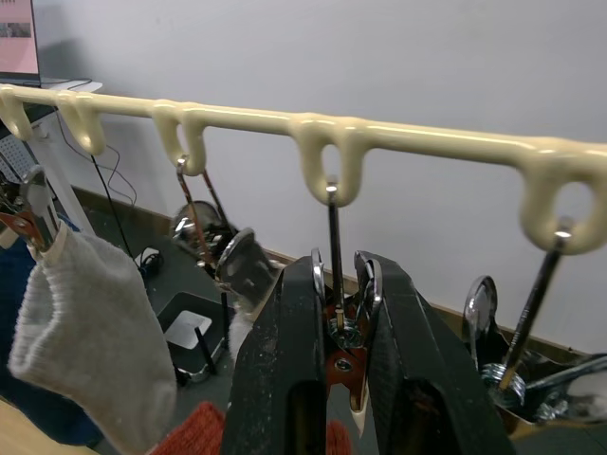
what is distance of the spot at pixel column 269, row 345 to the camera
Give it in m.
0.067
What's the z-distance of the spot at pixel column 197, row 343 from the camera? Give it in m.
0.955
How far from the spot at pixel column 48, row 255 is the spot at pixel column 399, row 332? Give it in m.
0.193
